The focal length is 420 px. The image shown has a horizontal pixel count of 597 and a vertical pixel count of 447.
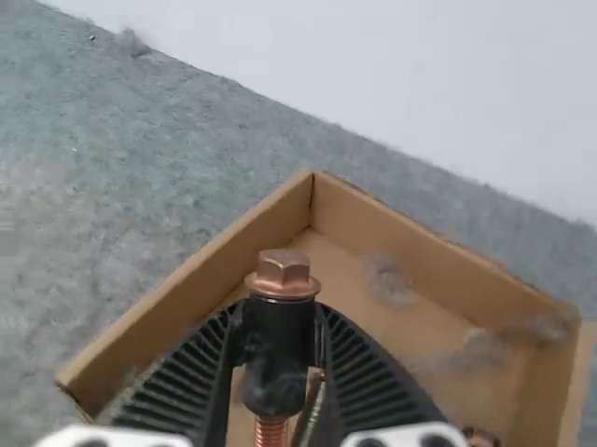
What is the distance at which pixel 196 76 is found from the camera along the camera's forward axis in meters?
0.385

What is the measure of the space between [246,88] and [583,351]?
0.317 m

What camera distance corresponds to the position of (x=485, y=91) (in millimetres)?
286

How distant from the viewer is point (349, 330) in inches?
4.33

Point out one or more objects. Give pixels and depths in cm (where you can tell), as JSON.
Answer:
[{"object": "white wall", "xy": [421, 85], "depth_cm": 30.4}, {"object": "black sleeve", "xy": [277, 358], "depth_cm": 11.6}, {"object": "copper bolt", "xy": [284, 274]}, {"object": "cardboard box", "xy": [187, 290], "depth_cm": 21.0}]

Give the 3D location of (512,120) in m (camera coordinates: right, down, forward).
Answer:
(0.150, -0.069, 0.291)

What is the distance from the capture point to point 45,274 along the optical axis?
23.9cm

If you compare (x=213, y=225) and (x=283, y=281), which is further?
(x=213, y=225)

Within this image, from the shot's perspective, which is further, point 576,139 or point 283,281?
point 576,139

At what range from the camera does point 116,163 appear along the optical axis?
302mm

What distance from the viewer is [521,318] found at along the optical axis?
22.2cm

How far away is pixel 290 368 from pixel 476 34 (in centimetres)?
24.2

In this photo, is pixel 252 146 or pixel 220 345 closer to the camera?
pixel 220 345

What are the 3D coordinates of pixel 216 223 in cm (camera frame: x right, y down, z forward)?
(-5.1, 0.2, 27.9)

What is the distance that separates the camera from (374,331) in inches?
9.33

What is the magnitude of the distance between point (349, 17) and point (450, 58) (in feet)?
0.242

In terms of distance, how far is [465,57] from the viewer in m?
0.275

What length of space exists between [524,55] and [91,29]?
389 millimetres
